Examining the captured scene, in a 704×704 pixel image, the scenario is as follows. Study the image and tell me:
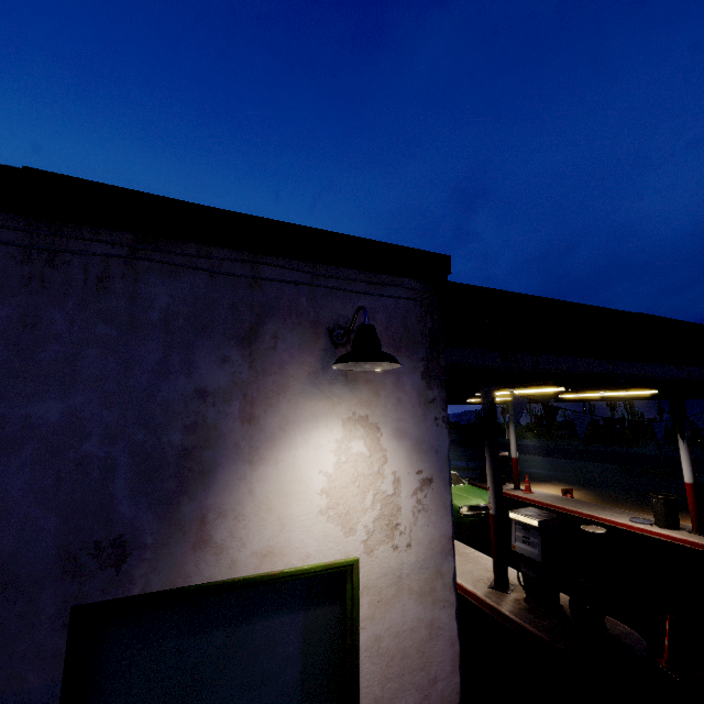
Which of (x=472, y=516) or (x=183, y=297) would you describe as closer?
(x=183, y=297)

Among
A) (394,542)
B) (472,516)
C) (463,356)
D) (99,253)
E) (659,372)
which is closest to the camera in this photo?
(99,253)

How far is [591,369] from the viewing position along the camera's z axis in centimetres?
399

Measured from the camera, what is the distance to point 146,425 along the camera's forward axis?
7.34ft

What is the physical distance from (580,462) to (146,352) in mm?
27694

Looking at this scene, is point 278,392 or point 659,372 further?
point 659,372

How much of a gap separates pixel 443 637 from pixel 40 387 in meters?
3.36

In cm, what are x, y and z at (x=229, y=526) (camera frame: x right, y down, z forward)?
(-81, 115, 233)

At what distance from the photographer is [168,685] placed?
2.12 m

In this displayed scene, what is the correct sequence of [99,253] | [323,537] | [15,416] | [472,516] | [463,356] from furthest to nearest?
1. [472,516]
2. [463,356]
3. [323,537]
4. [99,253]
5. [15,416]

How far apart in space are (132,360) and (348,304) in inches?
62.8

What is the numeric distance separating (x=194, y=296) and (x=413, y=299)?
1.80 m

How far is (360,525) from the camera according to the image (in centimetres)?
267

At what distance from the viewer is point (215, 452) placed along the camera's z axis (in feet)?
7.75

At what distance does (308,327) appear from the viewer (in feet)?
9.05

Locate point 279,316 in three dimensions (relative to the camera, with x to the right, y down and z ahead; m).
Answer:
(-0.55, -0.27, 2.68)

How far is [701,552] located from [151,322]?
44.1ft

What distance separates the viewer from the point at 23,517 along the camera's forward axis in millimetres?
1942

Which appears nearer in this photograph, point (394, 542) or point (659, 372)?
point (394, 542)

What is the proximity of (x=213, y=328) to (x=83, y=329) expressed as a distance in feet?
2.49

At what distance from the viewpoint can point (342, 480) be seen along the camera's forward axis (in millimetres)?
2672

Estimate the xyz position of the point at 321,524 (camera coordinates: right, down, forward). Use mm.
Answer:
(-220, 1252, 2561)

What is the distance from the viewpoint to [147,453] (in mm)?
2215
